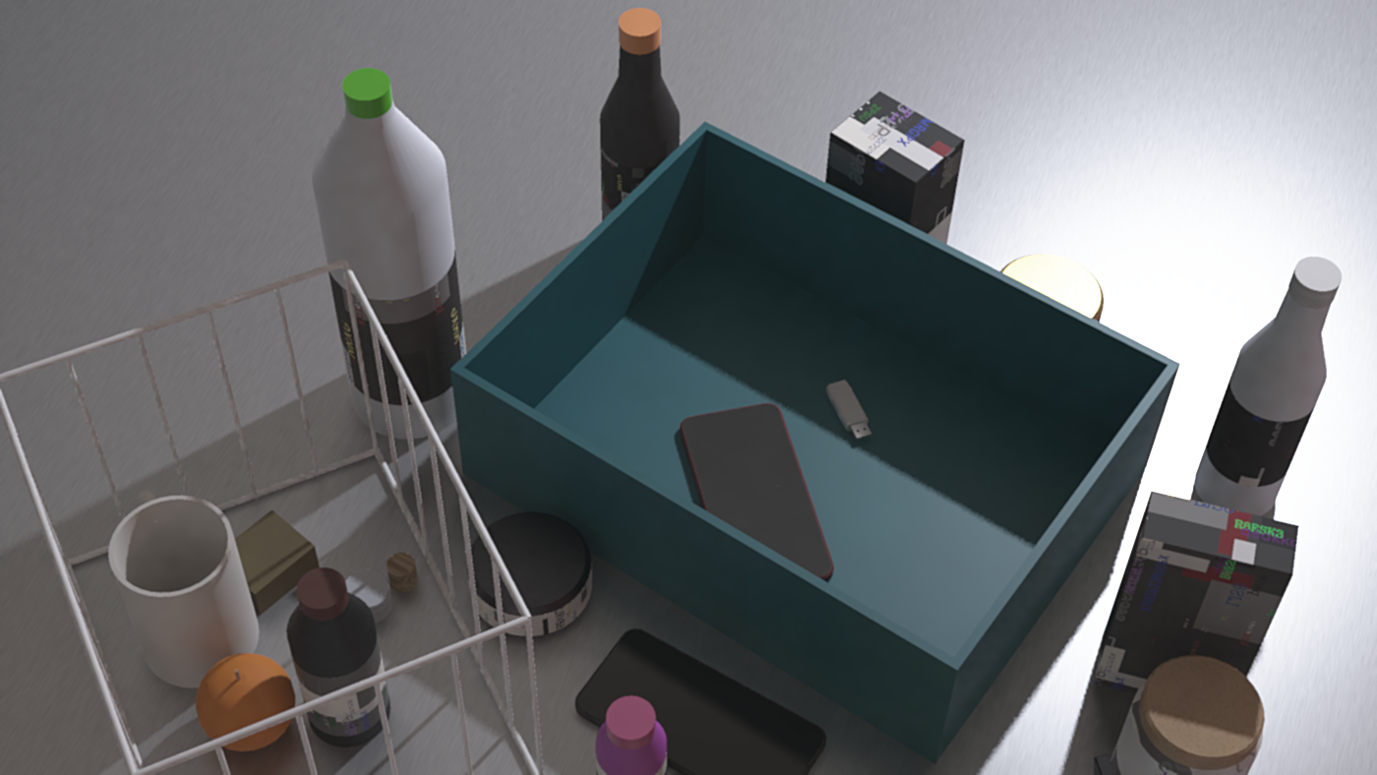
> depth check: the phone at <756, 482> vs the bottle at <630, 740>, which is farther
phone
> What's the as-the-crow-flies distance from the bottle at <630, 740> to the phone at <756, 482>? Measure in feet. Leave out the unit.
0.9
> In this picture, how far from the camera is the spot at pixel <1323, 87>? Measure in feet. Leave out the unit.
5.7
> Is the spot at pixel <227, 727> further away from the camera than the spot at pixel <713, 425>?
no
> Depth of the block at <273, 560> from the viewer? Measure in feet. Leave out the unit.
4.5
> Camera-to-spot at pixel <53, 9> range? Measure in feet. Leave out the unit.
5.8
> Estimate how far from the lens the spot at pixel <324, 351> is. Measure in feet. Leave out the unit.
5.0
